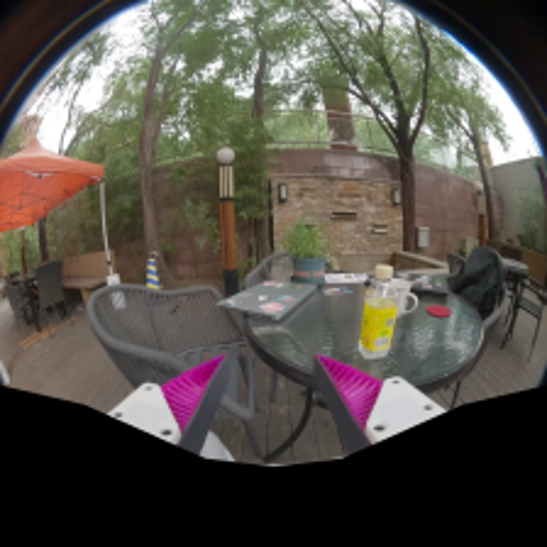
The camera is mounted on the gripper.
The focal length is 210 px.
Depth difference? the spot at <377, 233> vs. the spot at <230, 238>. Report lengths in feet.
2.8 ft

Less than 2 ft from the camera: is that where the potted plant at pixel <308, 247> is? Write 1 for yes and 0 for no.
0

From this vantage point, how far off is the spot at <133, 264>, in feet?
10.2 ft

Who is nearer to the camera, the spot at <333, 199> or the spot at <98, 274>?
The spot at <98, 274>

Let me know whether the spot at <374, 242> is farther from the camera than 20 ft. Write 1 for yes and 0 for no.
0

what depth is the spot at <230, 103> at
Report lengths in feet.
8.5 ft

I'd like to know the distance between the potted plant at pixel <308, 247> and the spot at <374, 242>. Report lengths in feet.
10.9 ft

